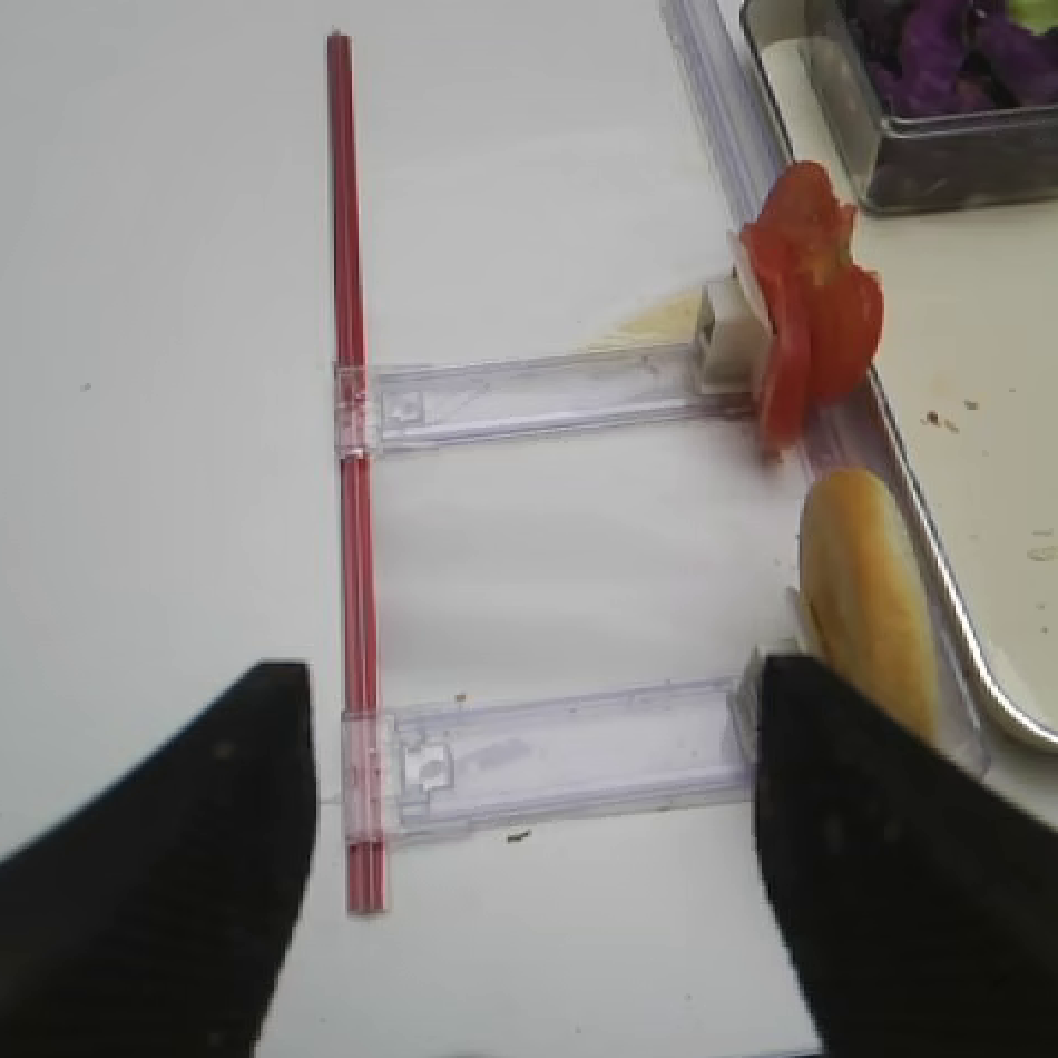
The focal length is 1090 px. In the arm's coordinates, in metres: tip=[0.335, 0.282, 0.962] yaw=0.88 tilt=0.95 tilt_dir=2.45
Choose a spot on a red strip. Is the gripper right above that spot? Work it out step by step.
Red strip: pixel (366, 874)
Where the gripper would land: (527, 1006)
Offset right in the picture ~ -0.046 m
Offset up in the picture ~ 0.035 m
Picture right, in the arm's axes = (cos(yaw), sin(yaw)) = (cos(0.88), sin(0.88)) = (0.637, 0.771)
Picture up, in the arm's axes = (-sin(yaw), cos(yaw)) = (-0.771, 0.637)
Move = offset right * picture right + offset up * picture up = -0.046 * (0.637, 0.771) + 0.035 * (-0.771, 0.637) = (-0.056, -0.013) m
Target = tip + move = (0.335, 0.282) + (-0.056, -0.013) = (0.279, 0.269) m
Length of the move = sqrt((-0.056)**2 + (-0.013)**2) = 0.057 m
Lined up (within 0.02 m)? 0.057 >= 0.02, so no
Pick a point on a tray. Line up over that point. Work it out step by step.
Tray: pixel (1050, 350)
Where the gripper would land: (527, 1006)
Offset right in the picture ~ 0.196 m
Offset up in the picture ~ 0.219 m
Picture right, in the arm's axes = (cos(yaw), sin(yaw)) = (cos(0.88), sin(0.88)) = (0.637, 0.771)
Picture up, in the arm's axes = (-sin(yaw), cos(yaw)) = (-0.771, 0.637)
Move = offset right * picture right + offset up * picture up = 0.196 * (0.637, 0.771) + 0.219 * (-0.771, 0.637) = (-0.044, 0.291) m
Target = tip + move = (0.335, 0.282) + (-0.044, 0.291) = (0.291, 0.573) m
Length of the move = sqrt((-0.044)**2 + 0.291**2) = 0.294 m
Lined up before the move (within 0.02 m)? 0.294 >= 0.02, so no
